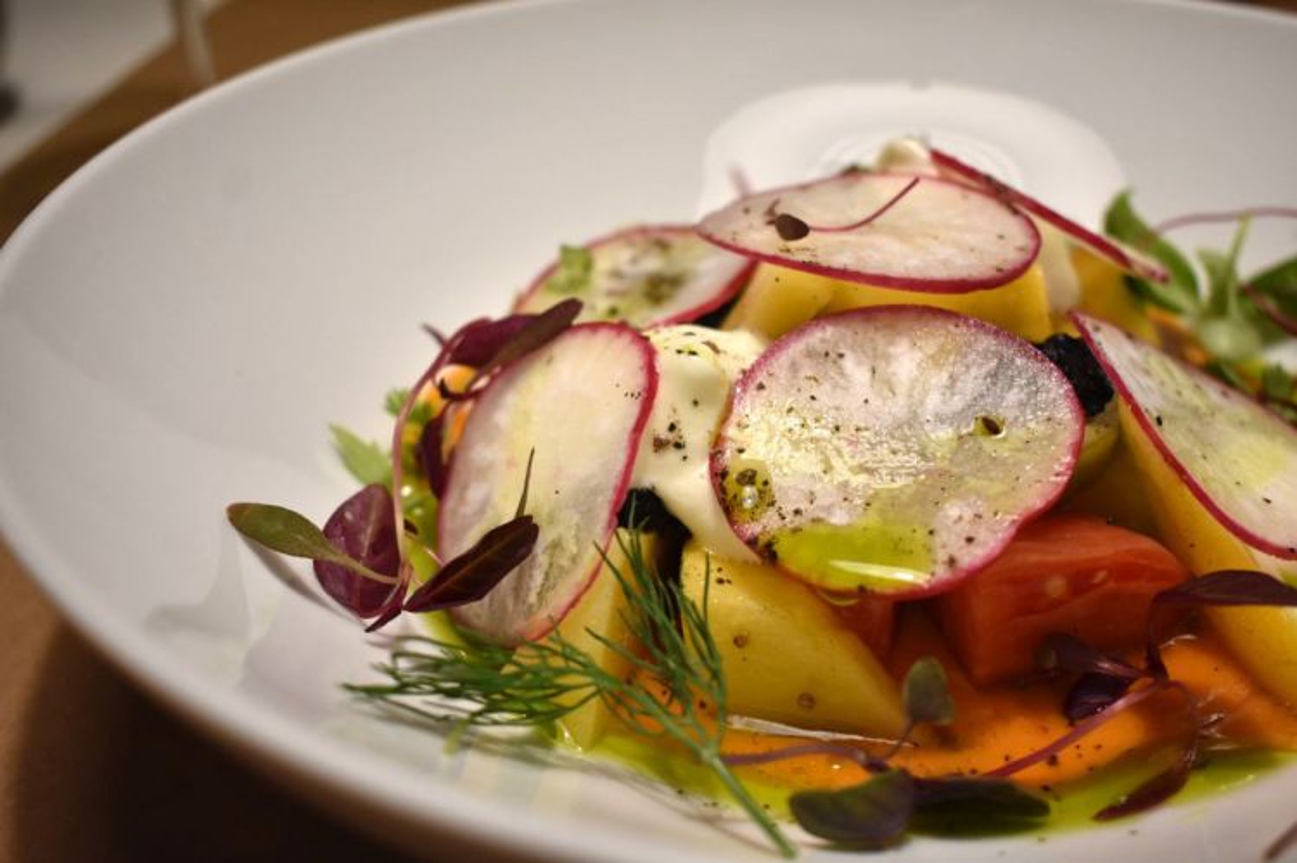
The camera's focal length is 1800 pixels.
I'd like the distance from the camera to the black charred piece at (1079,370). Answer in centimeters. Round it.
Around 20 centimeters.
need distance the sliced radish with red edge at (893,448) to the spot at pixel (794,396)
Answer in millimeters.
I get 12 millimeters.
